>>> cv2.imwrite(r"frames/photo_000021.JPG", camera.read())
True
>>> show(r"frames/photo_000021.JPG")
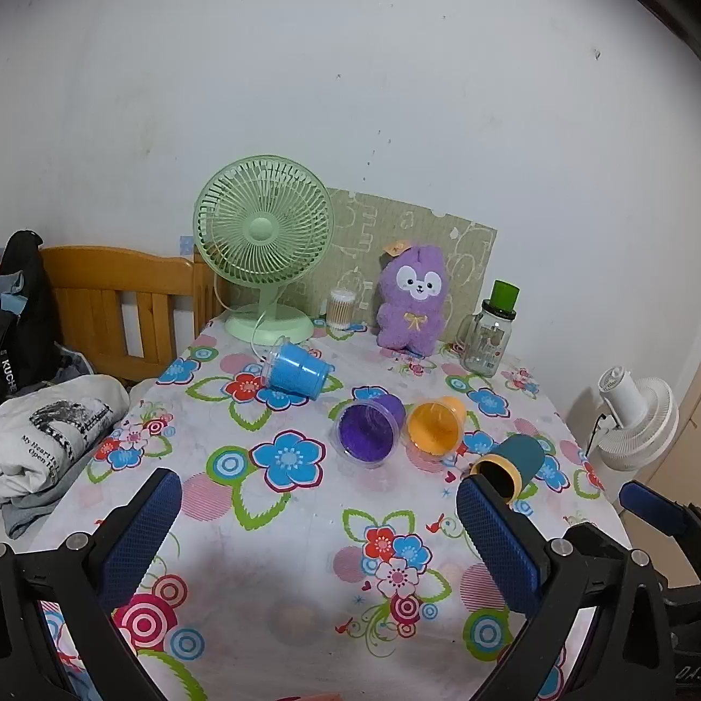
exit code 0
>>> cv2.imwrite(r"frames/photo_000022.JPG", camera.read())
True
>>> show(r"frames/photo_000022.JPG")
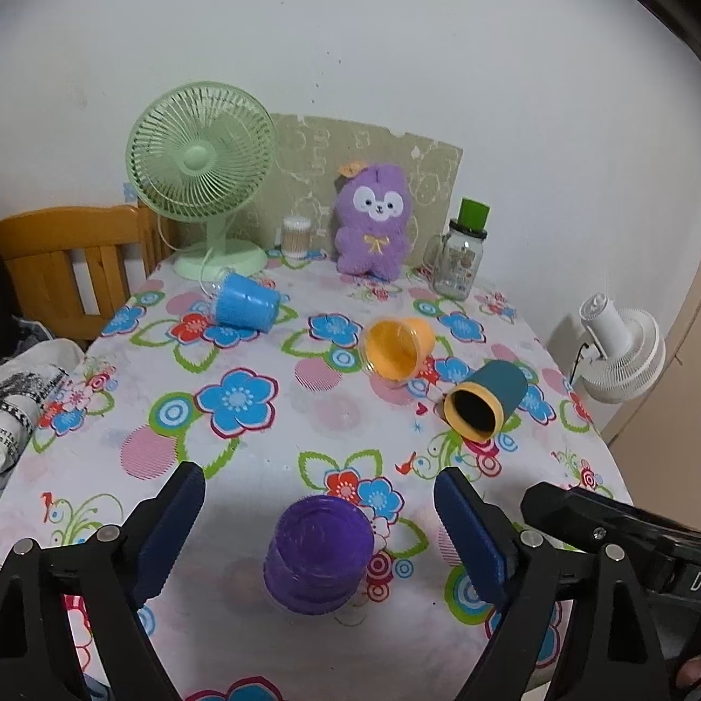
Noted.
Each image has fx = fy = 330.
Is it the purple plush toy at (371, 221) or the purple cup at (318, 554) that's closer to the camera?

the purple cup

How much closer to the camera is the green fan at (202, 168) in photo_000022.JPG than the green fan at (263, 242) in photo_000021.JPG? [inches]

3.8 inches

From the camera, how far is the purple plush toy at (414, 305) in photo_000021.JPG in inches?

around 23.6 inches

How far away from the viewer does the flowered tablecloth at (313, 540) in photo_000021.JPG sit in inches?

around 11.1 inches

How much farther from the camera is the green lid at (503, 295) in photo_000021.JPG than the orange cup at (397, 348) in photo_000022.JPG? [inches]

6.0 inches

